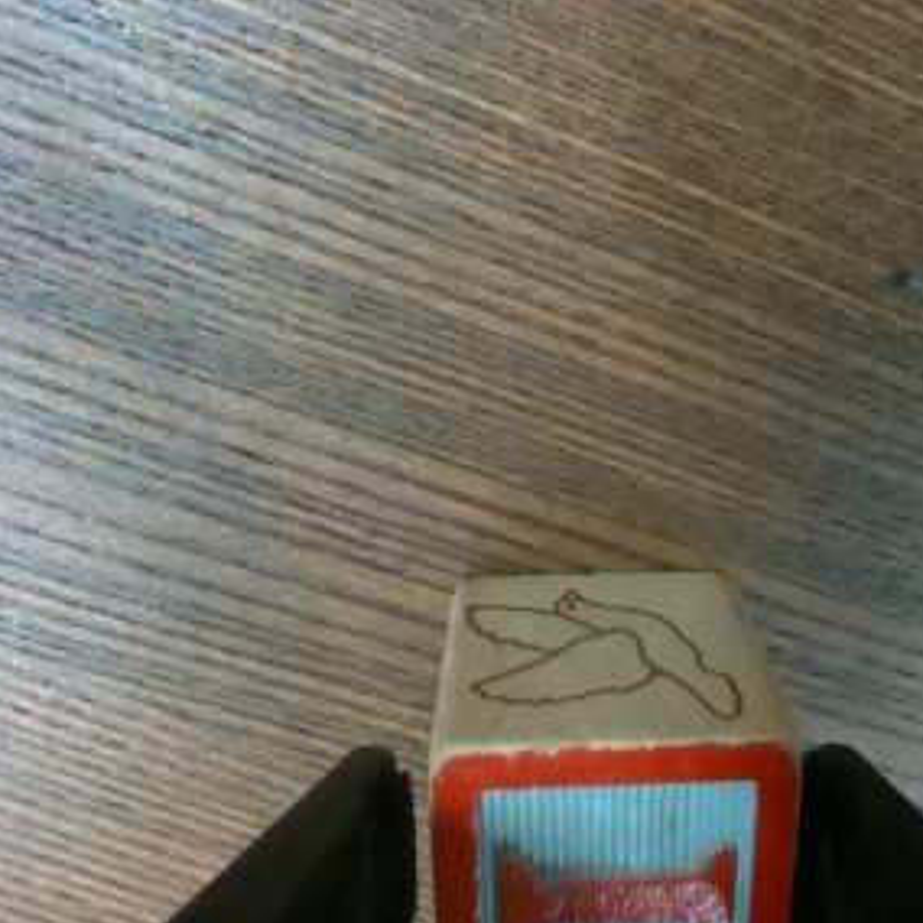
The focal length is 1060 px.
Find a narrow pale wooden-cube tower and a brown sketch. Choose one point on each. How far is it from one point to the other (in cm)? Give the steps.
Narrow pale wooden-cube tower: at (615, 755), depth ≈ 8.4 cm
Brown sketch: at (615, 648), depth ≈ 9.8 cm
Gap across the image ≈ 0.6 cm
Depth gap = 9.8 − 8.4 = 1.4 cm
Straight-line distance = √(gap across the image² + depth gap²) = √(0.6² + 1.4²) = 1.5 cm
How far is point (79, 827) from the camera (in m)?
0.119
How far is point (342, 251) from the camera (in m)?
0.101
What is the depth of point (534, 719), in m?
0.087
